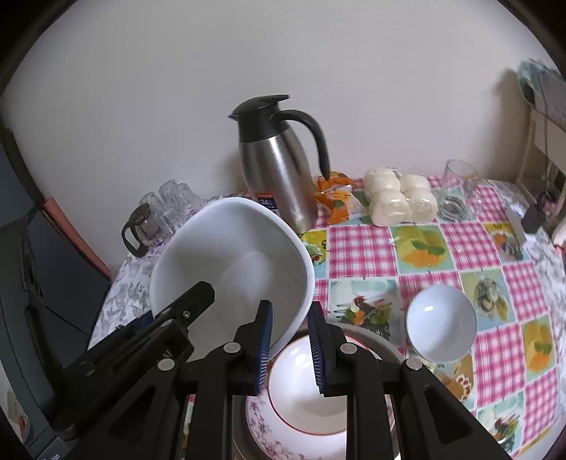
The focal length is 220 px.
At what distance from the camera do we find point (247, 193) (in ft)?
1.992

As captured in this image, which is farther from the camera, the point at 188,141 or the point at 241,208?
the point at 188,141

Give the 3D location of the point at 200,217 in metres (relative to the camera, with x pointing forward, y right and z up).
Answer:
(0.146, -0.061, 0.023)

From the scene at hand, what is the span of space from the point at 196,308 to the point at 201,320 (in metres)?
0.034

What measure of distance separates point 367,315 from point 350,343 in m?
0.261

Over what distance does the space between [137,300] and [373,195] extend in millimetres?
595

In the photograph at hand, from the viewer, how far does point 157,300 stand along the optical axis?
133mm

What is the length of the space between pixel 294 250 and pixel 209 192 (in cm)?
60.1

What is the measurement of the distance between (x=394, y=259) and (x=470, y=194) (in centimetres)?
21.9

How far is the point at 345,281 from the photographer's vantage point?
1.177ft

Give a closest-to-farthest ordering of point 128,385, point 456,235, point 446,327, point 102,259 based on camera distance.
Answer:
1. point 128,385
2. point 446,327
3. point 456,235
4. point 102,259

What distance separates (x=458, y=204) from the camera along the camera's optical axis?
0.343 meters

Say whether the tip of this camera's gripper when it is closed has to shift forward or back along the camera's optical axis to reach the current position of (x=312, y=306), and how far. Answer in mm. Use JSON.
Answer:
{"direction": "back", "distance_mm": 19}

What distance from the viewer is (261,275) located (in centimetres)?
17.1

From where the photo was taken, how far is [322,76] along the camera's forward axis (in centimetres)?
36.1

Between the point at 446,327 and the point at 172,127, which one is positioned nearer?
the point at 446,327

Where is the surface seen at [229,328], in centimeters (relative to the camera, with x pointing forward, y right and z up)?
(16.4, -4.6, -6.3)

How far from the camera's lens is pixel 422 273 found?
32.7cm

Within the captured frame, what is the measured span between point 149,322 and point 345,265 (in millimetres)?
321

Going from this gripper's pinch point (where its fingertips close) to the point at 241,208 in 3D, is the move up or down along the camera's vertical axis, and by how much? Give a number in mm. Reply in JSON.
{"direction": "up", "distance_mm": 64}

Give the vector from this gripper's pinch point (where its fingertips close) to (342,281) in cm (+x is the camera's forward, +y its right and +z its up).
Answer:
(23.0, 9.4, -1.8)

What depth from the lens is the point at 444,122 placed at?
0.371 metres

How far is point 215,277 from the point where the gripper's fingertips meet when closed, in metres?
0.079

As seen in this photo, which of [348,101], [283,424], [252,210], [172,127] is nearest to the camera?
[252,210]

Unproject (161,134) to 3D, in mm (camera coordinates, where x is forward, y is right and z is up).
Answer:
(494, -366, 336)

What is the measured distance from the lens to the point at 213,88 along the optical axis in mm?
398

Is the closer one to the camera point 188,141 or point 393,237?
point 393,237
